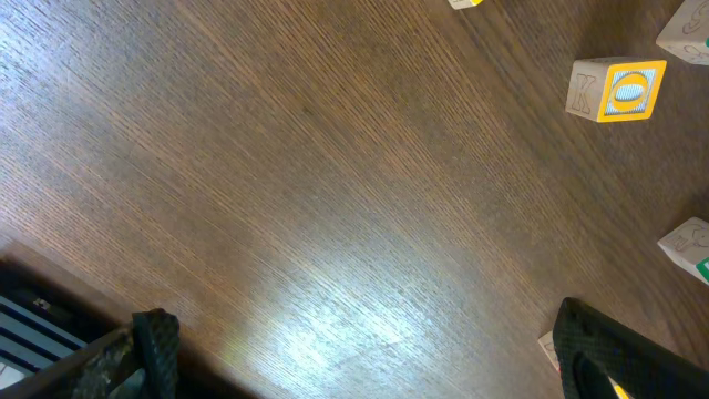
the block at (614, 84) along-axis distance ahead of gripper	124mm
gripper lateral delta to the block at (614, 84)	Right 136mm
